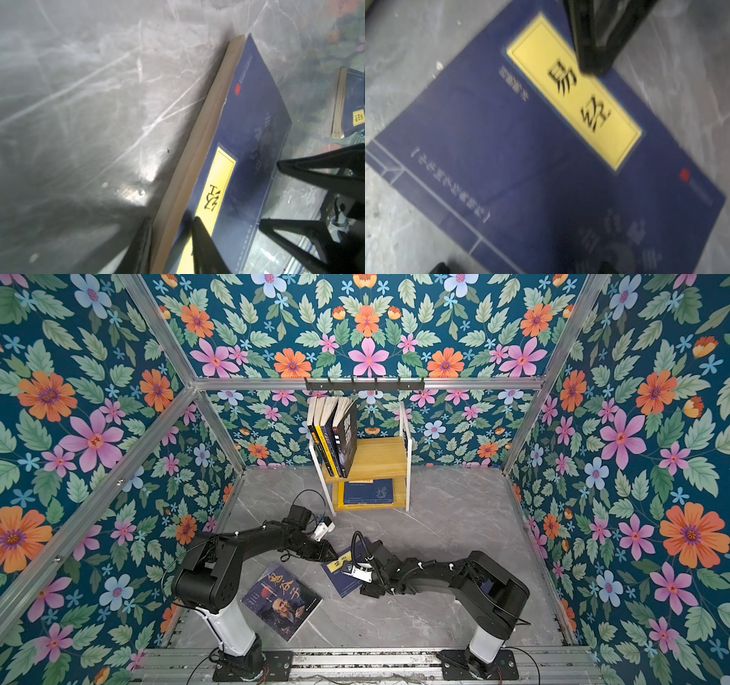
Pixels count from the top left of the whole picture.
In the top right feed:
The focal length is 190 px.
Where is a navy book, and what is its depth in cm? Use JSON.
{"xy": [531, 175], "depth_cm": 11.0}
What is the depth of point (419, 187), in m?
0.095
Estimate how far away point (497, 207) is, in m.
0.103
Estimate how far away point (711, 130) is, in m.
0.160
